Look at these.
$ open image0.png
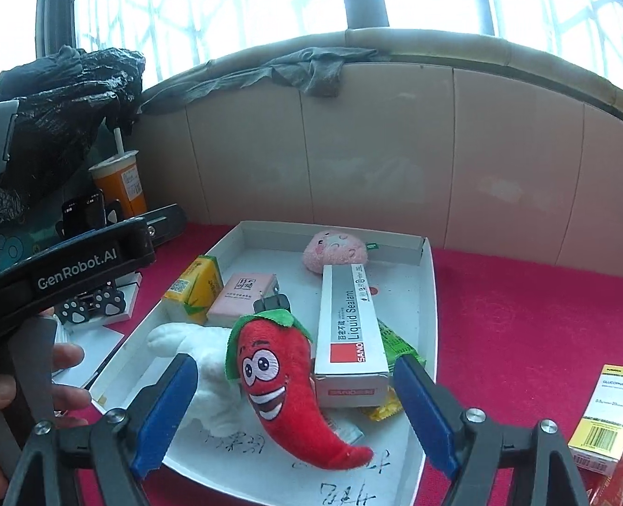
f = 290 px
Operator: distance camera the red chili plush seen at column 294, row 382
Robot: 14.1 cm
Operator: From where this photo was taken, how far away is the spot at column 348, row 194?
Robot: 39.6 cm
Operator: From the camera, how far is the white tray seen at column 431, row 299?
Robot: 24.6 cm
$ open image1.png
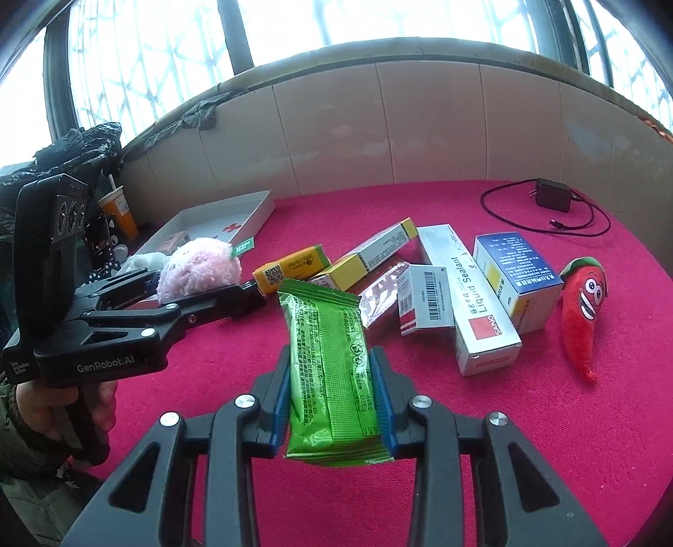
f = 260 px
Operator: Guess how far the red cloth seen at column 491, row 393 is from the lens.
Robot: 14.8 cm
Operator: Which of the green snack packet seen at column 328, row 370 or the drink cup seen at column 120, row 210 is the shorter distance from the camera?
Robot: The green snack packet
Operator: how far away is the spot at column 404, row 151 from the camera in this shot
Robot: 43.7 cm
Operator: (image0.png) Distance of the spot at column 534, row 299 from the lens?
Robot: 27.4 cm
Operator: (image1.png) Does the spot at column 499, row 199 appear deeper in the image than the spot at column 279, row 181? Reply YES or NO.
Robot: NO
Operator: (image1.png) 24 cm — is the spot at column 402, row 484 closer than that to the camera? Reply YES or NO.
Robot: YES
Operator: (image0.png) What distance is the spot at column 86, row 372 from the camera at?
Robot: 22.3 cm
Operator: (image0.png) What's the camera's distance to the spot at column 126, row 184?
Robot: 37.3 cm
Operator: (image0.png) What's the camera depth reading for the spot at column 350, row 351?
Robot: 16.7 cm
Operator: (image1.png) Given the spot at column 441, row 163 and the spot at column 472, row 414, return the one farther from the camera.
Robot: The spot at column 441, row 163
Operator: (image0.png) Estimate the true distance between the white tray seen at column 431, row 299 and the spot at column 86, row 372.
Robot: 37.0 cm
